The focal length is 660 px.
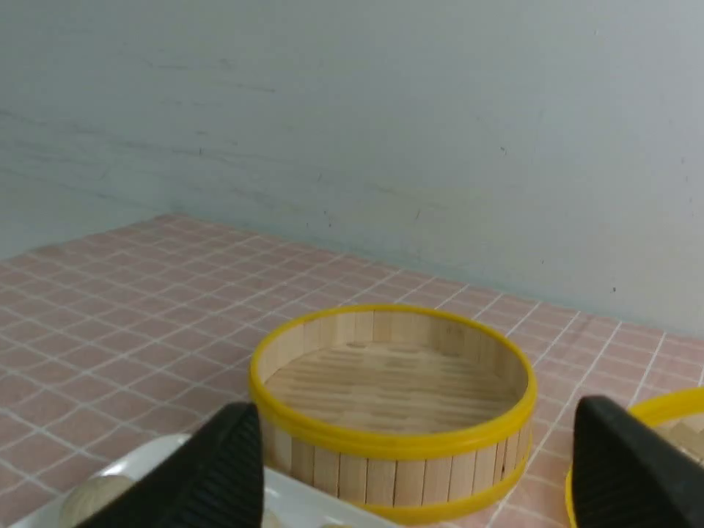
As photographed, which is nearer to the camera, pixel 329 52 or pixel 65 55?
pixel 329 52

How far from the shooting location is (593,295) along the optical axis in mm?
776

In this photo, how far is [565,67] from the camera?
0.722 m

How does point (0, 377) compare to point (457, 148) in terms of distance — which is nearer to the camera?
point (0, 377)

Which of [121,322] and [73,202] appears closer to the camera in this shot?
[121,322]

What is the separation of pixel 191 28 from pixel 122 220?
32.9 centimetres

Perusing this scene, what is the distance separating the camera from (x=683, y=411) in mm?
497

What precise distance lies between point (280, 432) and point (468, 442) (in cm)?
12.9

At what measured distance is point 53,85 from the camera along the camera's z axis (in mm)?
1272

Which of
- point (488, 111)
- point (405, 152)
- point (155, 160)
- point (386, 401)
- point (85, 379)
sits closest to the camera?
point (386, 401)

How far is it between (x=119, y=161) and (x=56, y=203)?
0.430 ft

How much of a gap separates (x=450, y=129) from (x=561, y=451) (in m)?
0.439

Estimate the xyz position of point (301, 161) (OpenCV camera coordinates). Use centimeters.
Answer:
(-7.3, -14.9, 97.9)

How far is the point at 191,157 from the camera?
1.112 meters

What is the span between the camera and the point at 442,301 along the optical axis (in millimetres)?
809

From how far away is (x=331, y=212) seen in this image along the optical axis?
0.974 meters

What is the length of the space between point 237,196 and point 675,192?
0.653m

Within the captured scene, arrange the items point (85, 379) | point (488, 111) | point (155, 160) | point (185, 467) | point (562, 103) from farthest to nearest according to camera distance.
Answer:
point (155, 160) > point (488, 111) > point (562, 103) > point (85, 379) > point (185, 467)

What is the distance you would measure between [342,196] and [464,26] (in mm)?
292

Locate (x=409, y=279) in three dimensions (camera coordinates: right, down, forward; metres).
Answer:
(0.077, 0.020, 0.885)

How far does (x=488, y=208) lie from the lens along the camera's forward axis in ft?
2.704

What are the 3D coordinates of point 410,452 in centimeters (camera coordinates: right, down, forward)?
(3.8, 12.1, 42.5)

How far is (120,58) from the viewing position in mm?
1144
